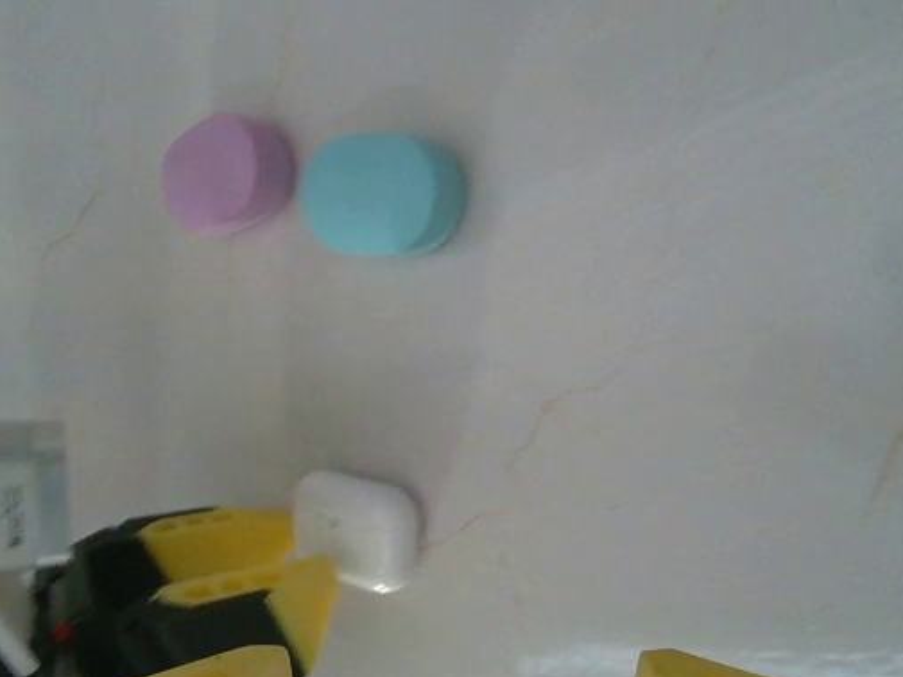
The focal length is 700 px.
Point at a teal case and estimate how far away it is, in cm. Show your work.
Pixel: (382, 196)
Endpoints: (303, 195), (466, 195)
Apparent span = 466 - 303 = 163 px
True span ~ 6.0 cm
Distance = focal length * true span / apparent span = 700 * 6.0 / 163 = 25.8 cm
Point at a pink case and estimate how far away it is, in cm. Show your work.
Pixel: (228, 174)
Endpoints: (229, 113), (229, 233)
Apparent span = 233 - 113 = 120 px
True span ~ 4.6 cm
Distance = focal length * true span / apparent span = 700 * 4.6 / 120 = 26.8 cm
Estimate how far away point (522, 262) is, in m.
0.24
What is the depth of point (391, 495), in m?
0.29
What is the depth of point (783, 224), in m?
0.20
